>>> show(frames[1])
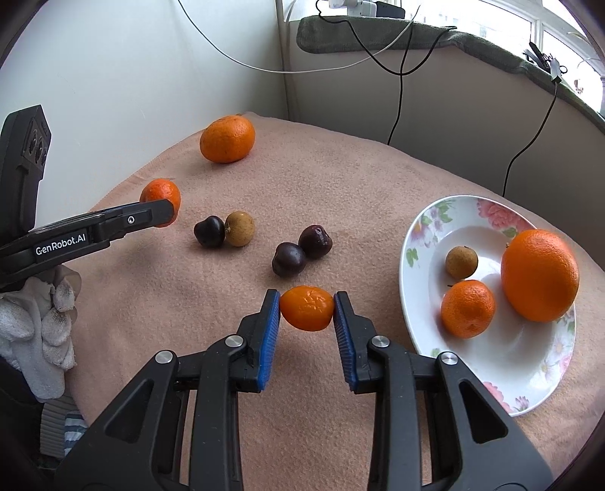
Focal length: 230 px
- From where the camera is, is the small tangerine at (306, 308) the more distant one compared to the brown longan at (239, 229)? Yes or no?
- no
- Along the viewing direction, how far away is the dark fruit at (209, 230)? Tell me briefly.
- Around 18.2cm.
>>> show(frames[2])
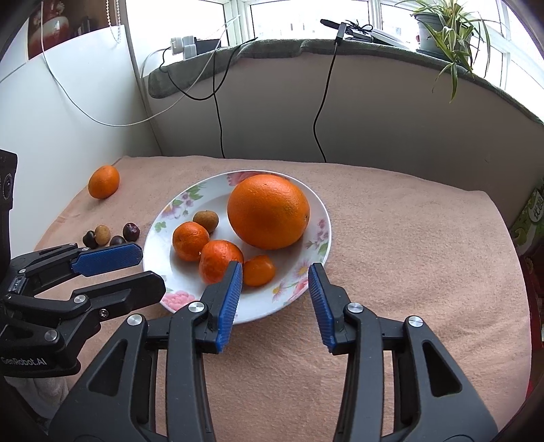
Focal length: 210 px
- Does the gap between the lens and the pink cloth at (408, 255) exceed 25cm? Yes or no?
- no
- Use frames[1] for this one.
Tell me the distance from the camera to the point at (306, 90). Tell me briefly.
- About 43.6cm from the camera.
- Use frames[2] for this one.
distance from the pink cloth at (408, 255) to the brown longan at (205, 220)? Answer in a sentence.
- That's roughly 20.9cm.
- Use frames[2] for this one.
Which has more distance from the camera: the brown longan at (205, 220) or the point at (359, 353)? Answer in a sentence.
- It's the brown longan at (205, 220).
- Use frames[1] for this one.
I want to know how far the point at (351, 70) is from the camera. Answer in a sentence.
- That's 34.5cm.
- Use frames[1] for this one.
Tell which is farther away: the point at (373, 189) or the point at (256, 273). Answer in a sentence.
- The point at (373, 189) is more distant.
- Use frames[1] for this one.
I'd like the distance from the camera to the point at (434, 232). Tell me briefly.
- Approximately 15.5cm.
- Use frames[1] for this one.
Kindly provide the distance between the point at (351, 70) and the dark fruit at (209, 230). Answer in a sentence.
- They're about 38.6cm apart.
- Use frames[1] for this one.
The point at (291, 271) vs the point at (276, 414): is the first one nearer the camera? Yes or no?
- no
